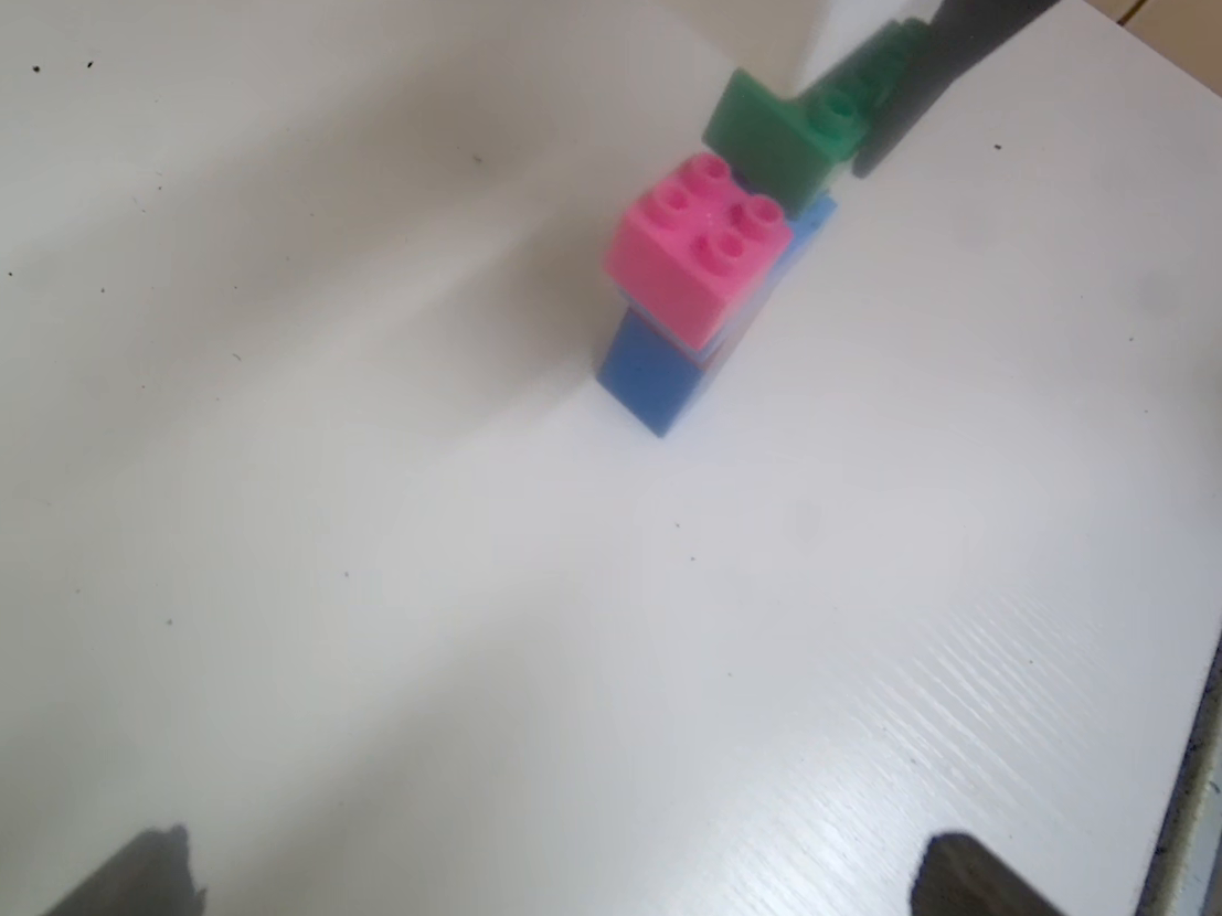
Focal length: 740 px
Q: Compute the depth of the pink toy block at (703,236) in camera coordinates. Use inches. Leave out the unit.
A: 7
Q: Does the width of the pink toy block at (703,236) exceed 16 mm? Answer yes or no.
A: yes
